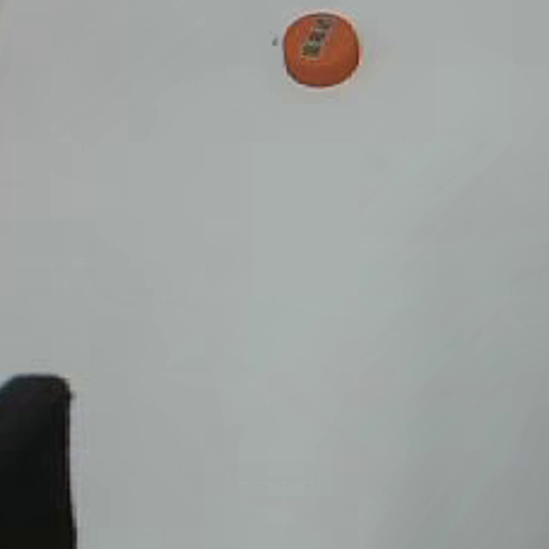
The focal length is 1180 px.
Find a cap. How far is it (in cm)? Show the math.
Position in the image: (316, 46)
Edges: (282, 50), (359, 50)
Size in the image = 359 - 282 = 77 px
True size ≈ 2.9 cm
Depth = focal length * true size / size in the image = 1180 * 2.9 / 77 = 44.4 cm
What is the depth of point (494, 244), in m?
0.41
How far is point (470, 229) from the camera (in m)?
0.41
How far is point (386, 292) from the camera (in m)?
0.40
